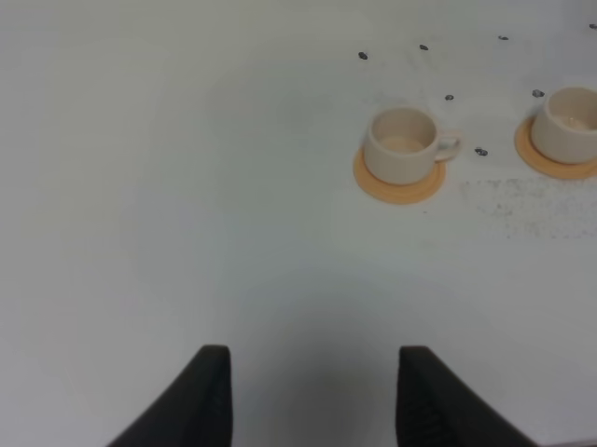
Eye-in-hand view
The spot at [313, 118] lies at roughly 21 inches from the camera.
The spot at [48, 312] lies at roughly 17 inches from the camera.
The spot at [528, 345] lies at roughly 16 inches from the camera.
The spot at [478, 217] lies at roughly 18 inches from the camera.
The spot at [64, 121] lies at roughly 22 inches from the camera.
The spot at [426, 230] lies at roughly 18 inches from the camera.
